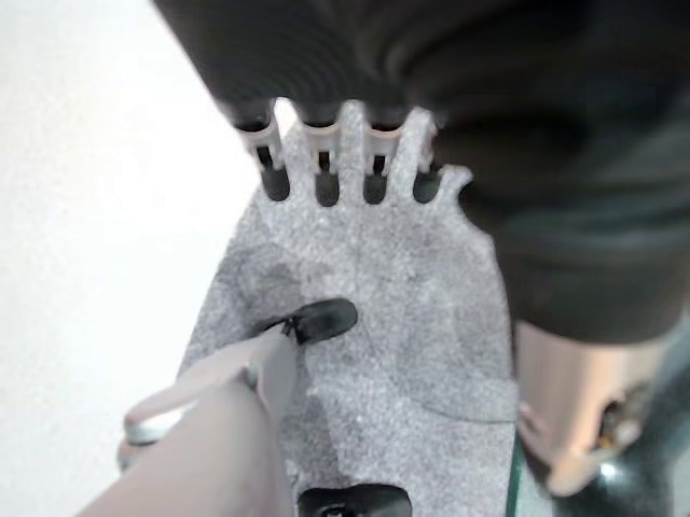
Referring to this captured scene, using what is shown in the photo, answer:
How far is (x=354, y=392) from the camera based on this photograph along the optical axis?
0.622 m

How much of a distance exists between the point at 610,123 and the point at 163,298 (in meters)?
0.684

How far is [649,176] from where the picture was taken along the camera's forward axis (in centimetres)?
3.7

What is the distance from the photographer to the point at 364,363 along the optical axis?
0.626m

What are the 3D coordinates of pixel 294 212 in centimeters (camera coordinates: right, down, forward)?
(-10.8, -12.4, 63.4)

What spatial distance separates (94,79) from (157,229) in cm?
29.9

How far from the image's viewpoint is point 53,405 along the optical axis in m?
0.593

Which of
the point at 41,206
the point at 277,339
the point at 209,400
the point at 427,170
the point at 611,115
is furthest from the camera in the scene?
the point at 41,206

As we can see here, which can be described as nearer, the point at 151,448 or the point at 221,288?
the point at 151,448

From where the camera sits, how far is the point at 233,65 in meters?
0.076

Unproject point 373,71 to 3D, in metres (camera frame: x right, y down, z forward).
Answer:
(0.004, -0.041, 0.068)

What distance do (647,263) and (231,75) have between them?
0.087 m

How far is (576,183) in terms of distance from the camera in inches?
1.56

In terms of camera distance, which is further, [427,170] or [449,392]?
[449,392]

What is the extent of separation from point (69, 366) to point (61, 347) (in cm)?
3.6

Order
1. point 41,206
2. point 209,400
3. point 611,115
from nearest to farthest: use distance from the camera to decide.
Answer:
point 611,115 < point 209,400 < point 41,206

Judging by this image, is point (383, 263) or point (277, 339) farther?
point (383, 263)

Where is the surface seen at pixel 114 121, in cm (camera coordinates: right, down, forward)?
(-43.0, -28.6, 61.9)

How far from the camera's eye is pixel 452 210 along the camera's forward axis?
64.9cm

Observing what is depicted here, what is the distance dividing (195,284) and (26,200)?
33.1 centimetres

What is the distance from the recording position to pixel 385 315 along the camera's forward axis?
24.91 inches

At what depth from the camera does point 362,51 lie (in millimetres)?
63

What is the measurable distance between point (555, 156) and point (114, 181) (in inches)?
29.48
